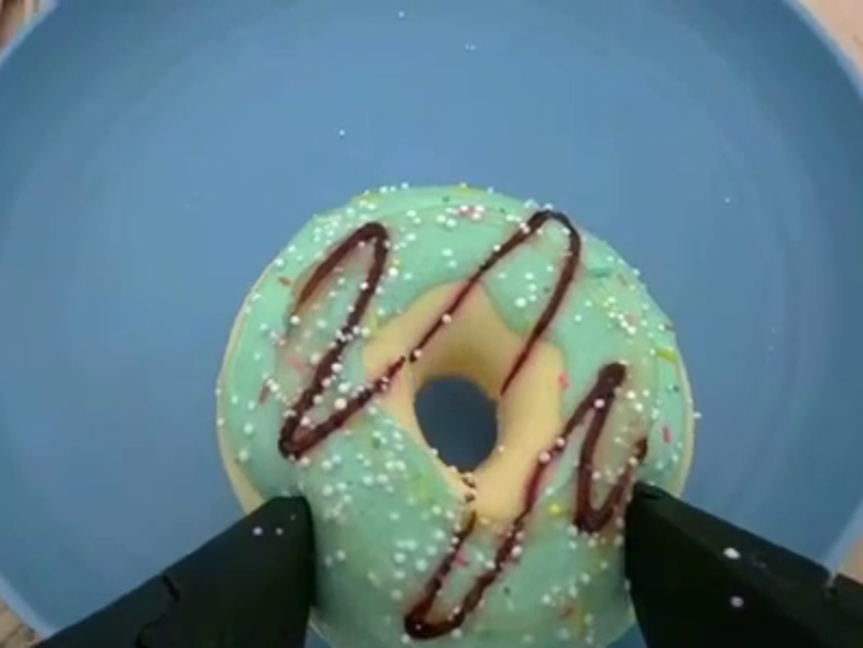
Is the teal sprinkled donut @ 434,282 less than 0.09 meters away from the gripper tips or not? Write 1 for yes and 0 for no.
1
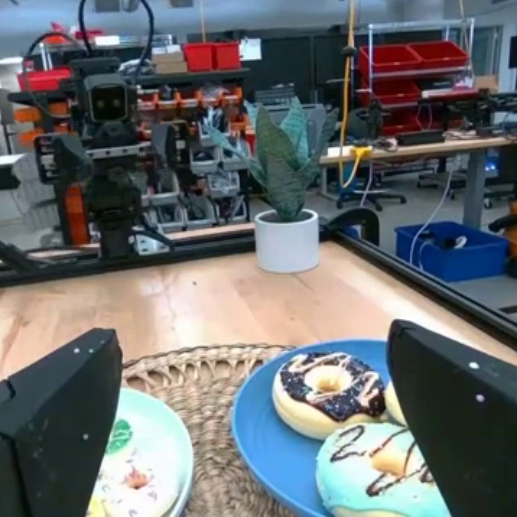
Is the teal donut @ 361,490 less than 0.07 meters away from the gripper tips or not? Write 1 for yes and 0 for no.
0
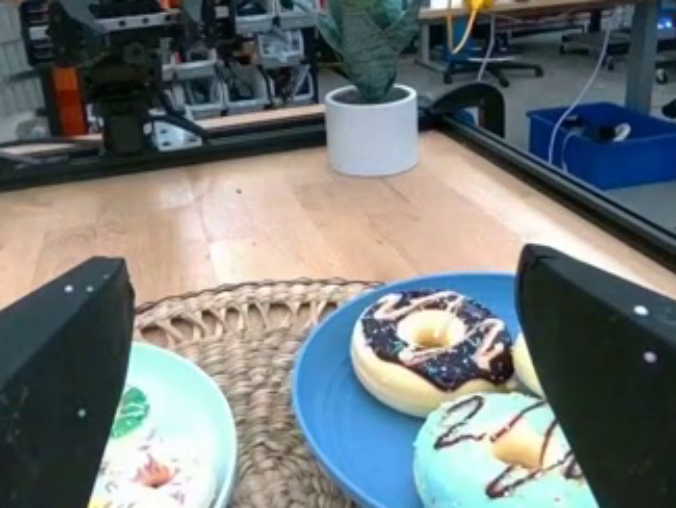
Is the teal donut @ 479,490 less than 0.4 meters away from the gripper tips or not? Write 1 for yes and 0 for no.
1
